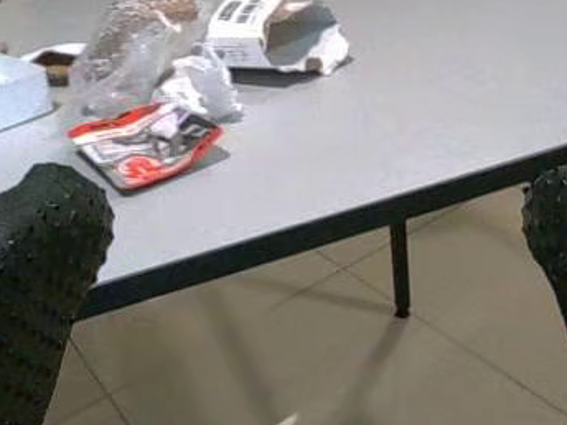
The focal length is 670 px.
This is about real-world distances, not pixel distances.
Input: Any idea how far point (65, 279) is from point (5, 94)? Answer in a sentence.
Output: Measured point to point, point (65, 279) and point (5, 94) are 38.1 centimeters apart.
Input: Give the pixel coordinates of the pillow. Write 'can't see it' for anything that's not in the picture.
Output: can't see it
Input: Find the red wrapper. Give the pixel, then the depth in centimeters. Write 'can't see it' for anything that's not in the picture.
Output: (145, 145), 36.8 centimeters
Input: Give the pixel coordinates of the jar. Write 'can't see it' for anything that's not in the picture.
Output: can't see it
